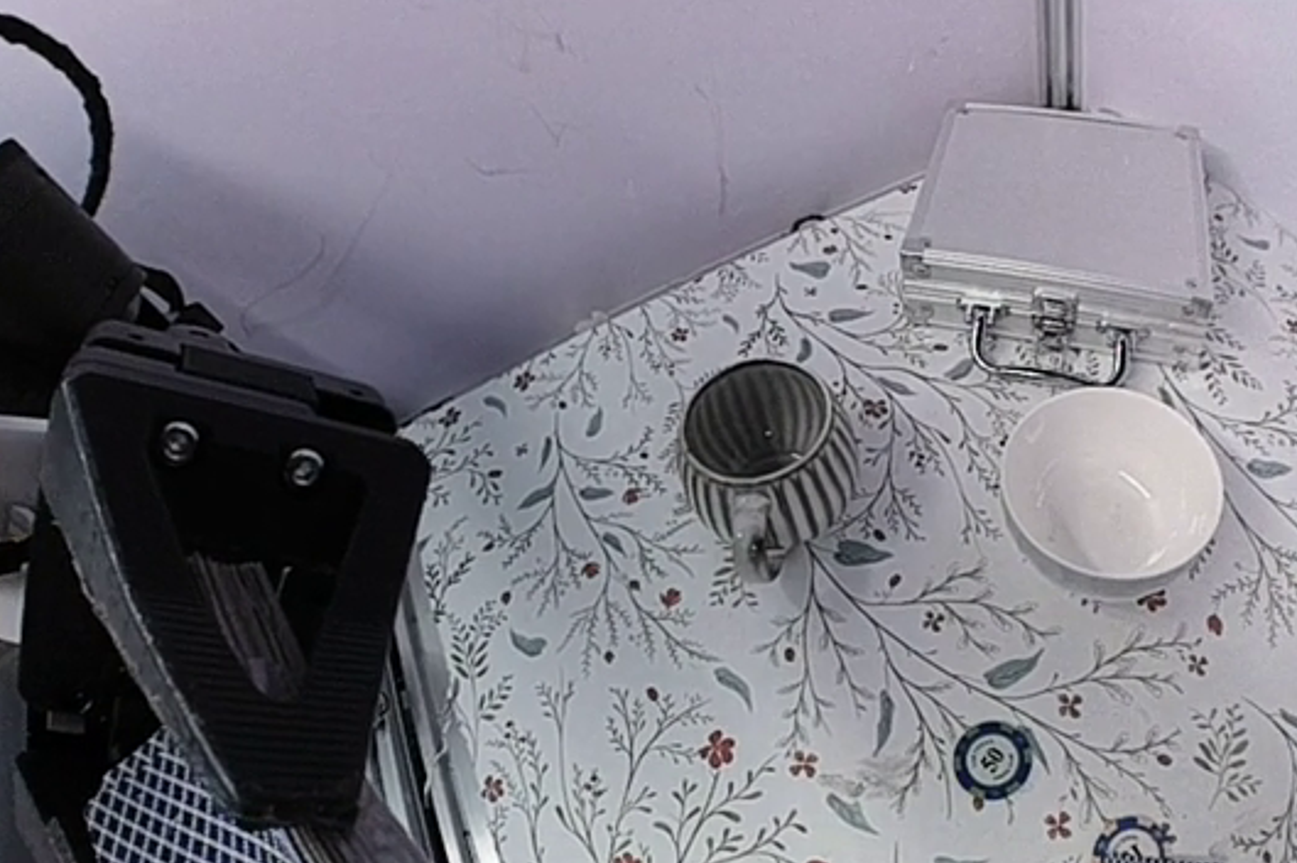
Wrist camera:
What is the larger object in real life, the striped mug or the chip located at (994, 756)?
the striped mug

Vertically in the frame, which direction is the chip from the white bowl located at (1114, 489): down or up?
down

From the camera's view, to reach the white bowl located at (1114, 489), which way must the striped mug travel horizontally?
right

